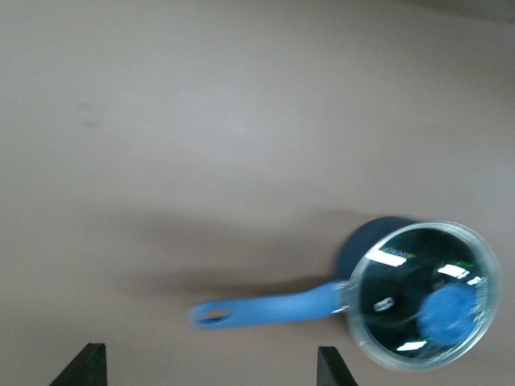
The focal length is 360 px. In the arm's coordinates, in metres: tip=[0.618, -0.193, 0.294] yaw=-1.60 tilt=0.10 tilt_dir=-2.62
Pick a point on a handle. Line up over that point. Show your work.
Handle: at (321, 301)
Spot straight below the gripper: (215, 226)
Gap right in the image ≈ 0.117 m
Gap up in the image ≈ -0.074 m
Image right, in the arm's axes = (cos(yaw), sin(yaw)) = (cos(-1.60), sin(-1.60)) = (-0.029, -1.000)
Image up, in the arm's axes = (-sin(yaw), cos(yaw)) = (1.000, -0.029)
Move = gap right × image right + gap up × image up = 0.117 × (-0.029, -1.000) + (-0.074) × (1.000, -0.029) = (-0.077, -0.115) m
New position = tip + move = (0.618, -0.193) + (-0.077, -0.115) = (0.541, -0.308) m
Distance to move = √((-0.077)² + (-0.115)²) = 0.138 m
Lined up before moving (within 0.02 m)? 0.138 ≥ 0.02, so no
